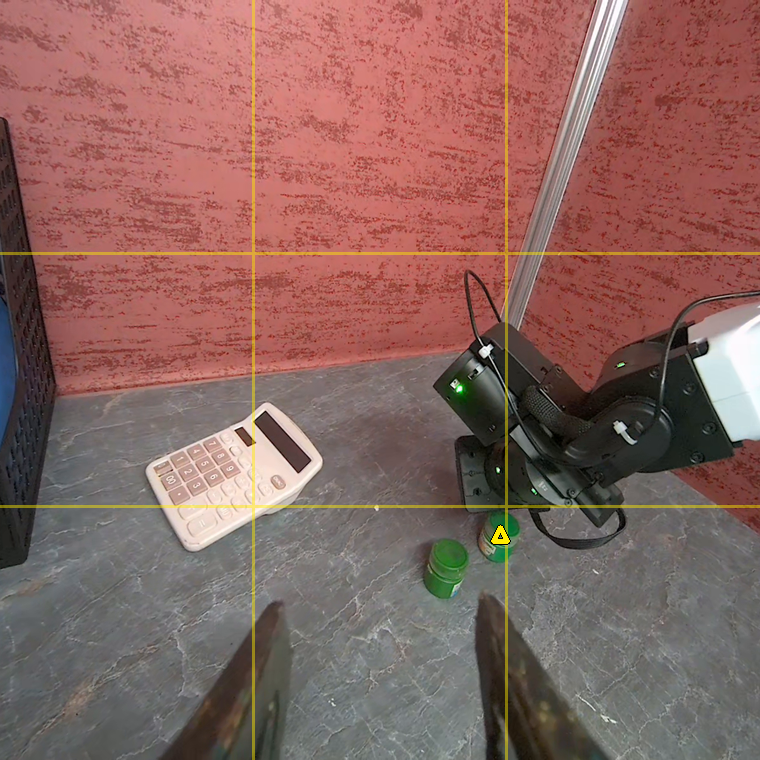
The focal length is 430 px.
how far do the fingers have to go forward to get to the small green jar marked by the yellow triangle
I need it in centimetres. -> The small green jar marked by the yellow triangle is 24.2 centimetres ahead.
